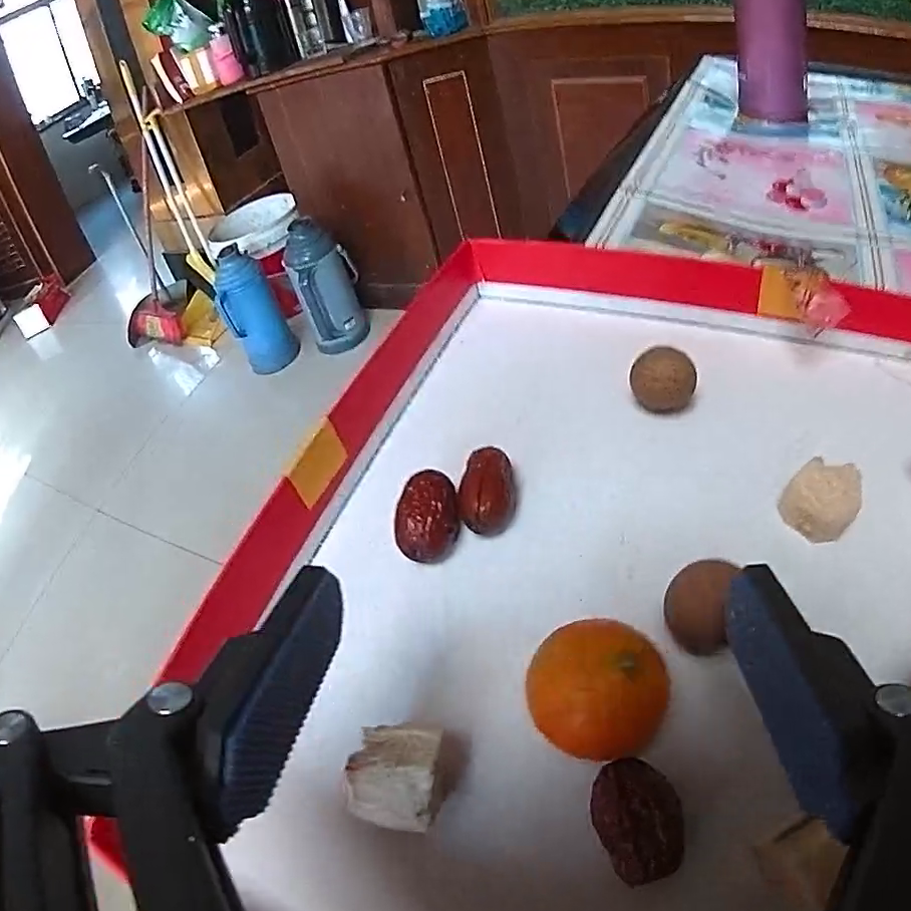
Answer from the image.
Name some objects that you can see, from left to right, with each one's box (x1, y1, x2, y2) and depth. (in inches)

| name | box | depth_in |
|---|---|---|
| red dustpan | [127, 140, 186, 348] | 71.8 |
| white bucket | [208, 193, 297, 259] | 63.0 |
| blue thermos | [215, 245, 299, 375] | 57.5 |
| blue thermos | [283, 218, 369, 354] | 58.4 |
| beige dried root chunk | [344, 724, 446, 833] | 4.3 |
| dried red date | [394, 471, 460, 564] | 6.8 |
| dried red date | [459, 446, 516, 536] | 7.0 |
| dried red date | [590, 757, 684, 886] | 4.2 |
| beige dried root chunk | [778, 457, 862, 543] | 6.4 |

